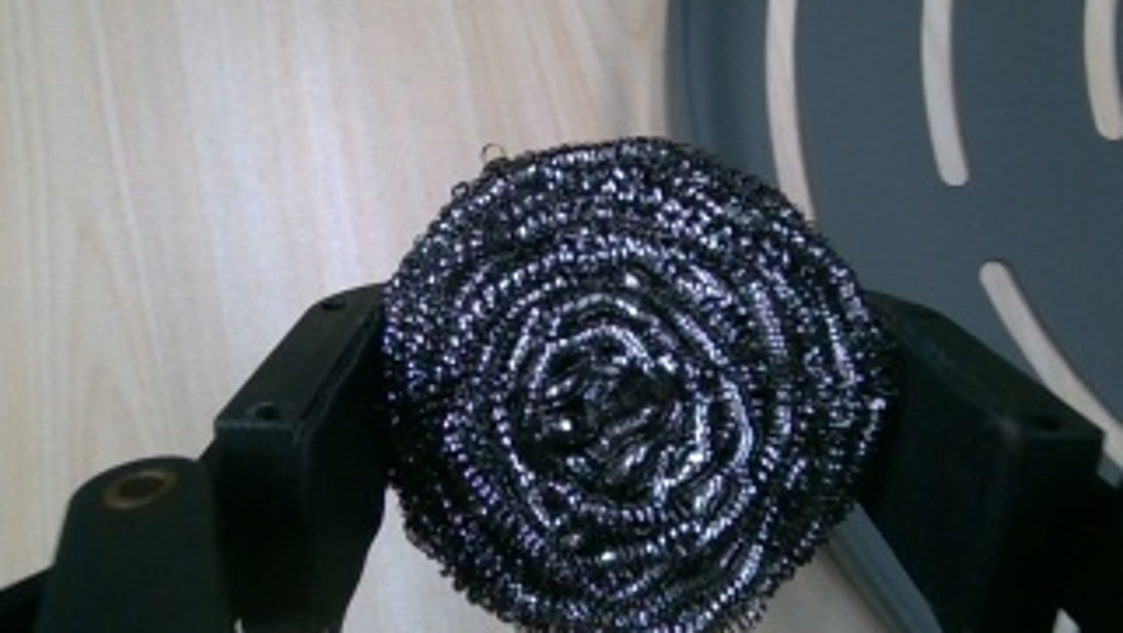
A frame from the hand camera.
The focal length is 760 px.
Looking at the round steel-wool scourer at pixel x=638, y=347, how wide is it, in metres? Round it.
0.05 metres or so.
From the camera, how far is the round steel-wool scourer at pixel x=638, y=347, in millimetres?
67 millimetres from the camera.
